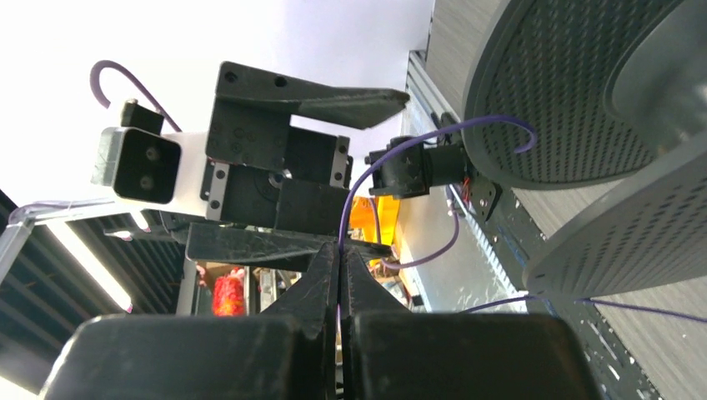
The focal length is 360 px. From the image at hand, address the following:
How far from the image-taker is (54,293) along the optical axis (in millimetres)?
2308

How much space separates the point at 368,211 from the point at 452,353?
3.193 ft

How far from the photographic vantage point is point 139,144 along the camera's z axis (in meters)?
0.21

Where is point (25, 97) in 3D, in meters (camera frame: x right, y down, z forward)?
(-0.606, -0.200, 0.668)

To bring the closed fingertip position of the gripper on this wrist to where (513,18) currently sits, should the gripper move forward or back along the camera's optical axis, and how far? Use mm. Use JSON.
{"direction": "back", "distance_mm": 47}

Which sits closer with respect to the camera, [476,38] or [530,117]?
[530,117]

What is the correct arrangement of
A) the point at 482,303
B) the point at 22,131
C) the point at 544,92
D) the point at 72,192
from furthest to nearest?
1. the point at 72,192
2. the point at 22,131
3. the point at 482,303
4. the point at 544,92

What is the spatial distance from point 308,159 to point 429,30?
1.795 ft

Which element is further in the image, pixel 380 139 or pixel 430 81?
pixel 380 139

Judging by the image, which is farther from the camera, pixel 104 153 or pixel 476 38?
pixel 476 38

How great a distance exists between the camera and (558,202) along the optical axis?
0.37 meters

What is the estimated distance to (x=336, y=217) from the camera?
0.25 m

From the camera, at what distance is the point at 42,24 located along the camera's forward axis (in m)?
0.59

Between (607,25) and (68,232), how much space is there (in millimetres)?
3050

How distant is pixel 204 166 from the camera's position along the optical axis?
238 millimetres

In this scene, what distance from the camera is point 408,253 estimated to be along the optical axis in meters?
0.99

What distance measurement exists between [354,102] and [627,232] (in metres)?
0.14

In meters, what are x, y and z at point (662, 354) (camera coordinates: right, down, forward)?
(0.247, 0.118, 0.282)

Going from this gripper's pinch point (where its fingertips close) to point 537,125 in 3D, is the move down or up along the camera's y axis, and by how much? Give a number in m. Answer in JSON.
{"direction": "up", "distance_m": 0.051}

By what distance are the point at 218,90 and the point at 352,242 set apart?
0.13m

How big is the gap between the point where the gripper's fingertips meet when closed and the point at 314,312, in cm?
7.5

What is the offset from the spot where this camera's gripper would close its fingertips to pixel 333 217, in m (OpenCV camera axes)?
(-0.007, -0.009, 0.099)

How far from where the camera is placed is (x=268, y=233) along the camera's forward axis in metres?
0.21

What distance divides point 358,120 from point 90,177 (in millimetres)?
161

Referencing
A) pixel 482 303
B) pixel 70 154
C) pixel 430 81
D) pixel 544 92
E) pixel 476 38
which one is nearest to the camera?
pixel 544 92

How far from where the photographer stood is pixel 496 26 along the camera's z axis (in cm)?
10.4

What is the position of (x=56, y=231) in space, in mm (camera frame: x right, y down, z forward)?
(-1913, 174, 2329)
